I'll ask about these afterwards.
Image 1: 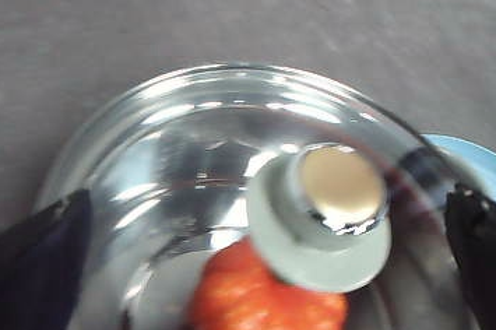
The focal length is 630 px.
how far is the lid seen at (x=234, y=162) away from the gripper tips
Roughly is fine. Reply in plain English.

254 mm from the fingertips.

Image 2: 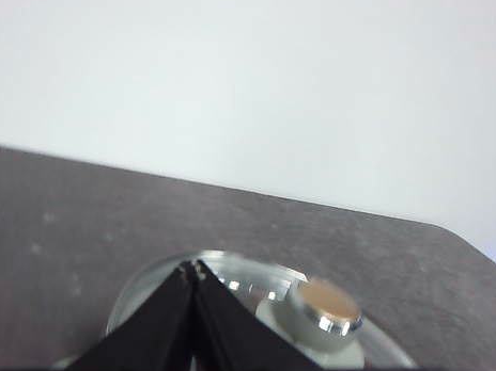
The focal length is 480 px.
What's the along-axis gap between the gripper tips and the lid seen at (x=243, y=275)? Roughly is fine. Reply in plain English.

231 mm or so.

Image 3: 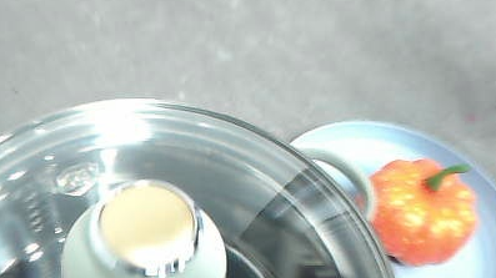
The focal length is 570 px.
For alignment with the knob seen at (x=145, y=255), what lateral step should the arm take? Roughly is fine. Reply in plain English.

From here, 7 mm to the left.

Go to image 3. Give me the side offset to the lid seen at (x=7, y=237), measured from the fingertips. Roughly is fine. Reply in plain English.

89 mm to the left or so.

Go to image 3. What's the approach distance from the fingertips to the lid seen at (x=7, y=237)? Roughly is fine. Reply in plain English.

171 mm ahead.

